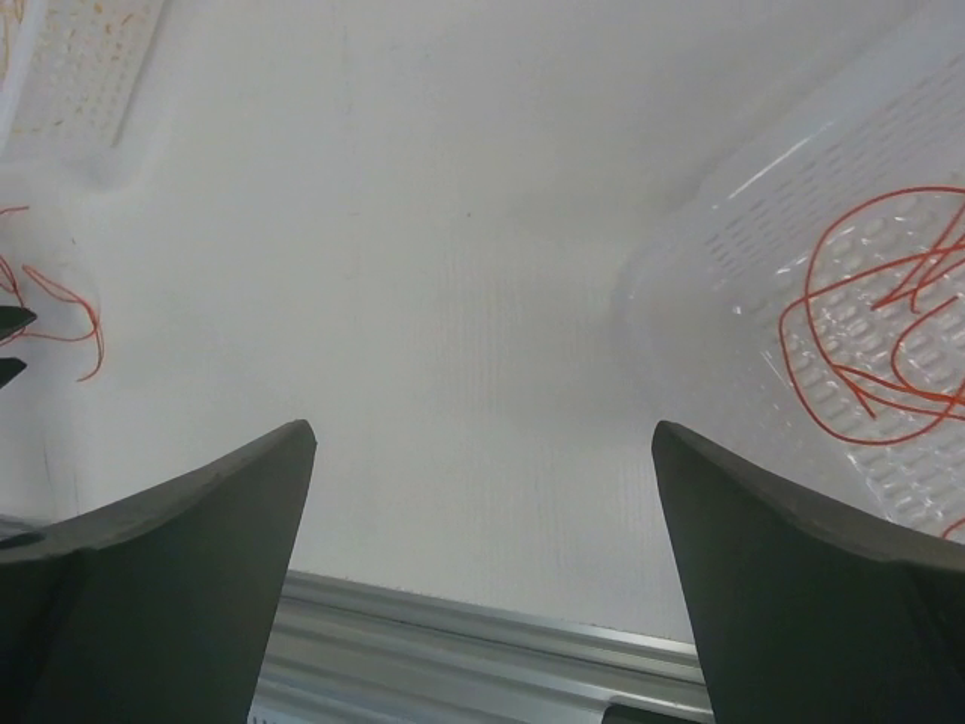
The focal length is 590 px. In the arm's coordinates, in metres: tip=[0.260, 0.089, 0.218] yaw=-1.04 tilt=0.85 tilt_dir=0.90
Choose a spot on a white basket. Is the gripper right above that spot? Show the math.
White basket: at (701, 294)
Going straight down, the gripper lands at: (622, 364)
Gap right in the image ≈ 0.043 m
Gap up in the image ≈ 0.039 m
Image right, in the arm's axes = (cos(yaw), sin(yaw)) = (cos(-1.04), sin(-1.04)) = (0.506, -0.862)
Image up, in the arm's axes = (-sin(yaw), cos(yaw)) = (0.862, 0.506)
Move = gap right × image right + gap up × image up = 0.043 × (0.506, -0.862) + 0.039 × (0.862, 0.506) = (0.055, -0.017) m
Target = tip + move = (0.260, 0.089) + (0.055, -0.017) = (0.315, 0.072) m
Distance to move = √(0.055² + (-0.017)²) = 0.058 m
Lined up (within 0.02 m)? 0.058 ≥ 0.02, so no
